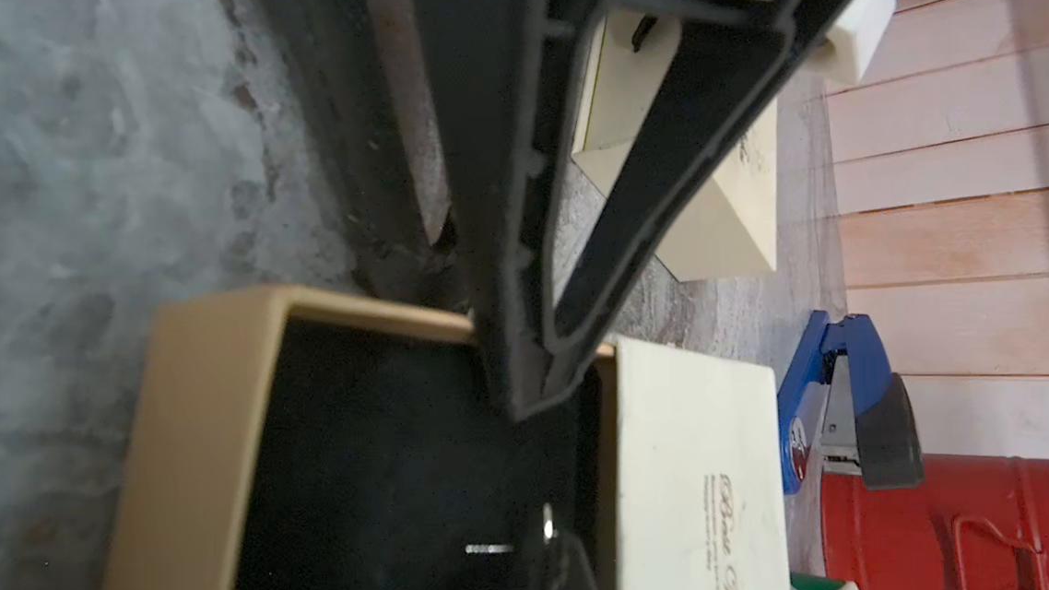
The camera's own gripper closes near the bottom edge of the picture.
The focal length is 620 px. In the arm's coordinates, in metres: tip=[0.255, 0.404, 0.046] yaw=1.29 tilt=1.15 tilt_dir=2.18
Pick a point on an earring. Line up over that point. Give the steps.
Earring: at (545, 521)
Where the gripper would land: (406, 555)
Gap right in the image: about 0.002 m
Gap up in the image: about 0.007 m
Image right, in the arm's axes = (cos(yaw), sin(yaw)) = (cos(1.29), sin(1.29)) = (0.277, 0.961)
Image up, in the arm's axes = (-sin(yaw), cos(yaw)) = (-0.961, 0.277)
Move = gap right * image right + gap up * image up = 0.002 * (0.277, 0.961) + 0.007 * (-0.961, 0.277) = (-0.006, 0.004) m
New position = tip + move = (0.255, 0.404) + (-0.006, 0.004) = (0.249, 0.408) m
Length of the move = sqrt((-0.006)^2 + 0.004^2) = 0.007 m
Already lined up (within 0.02 m)? 0.007 < 0.02, so yes
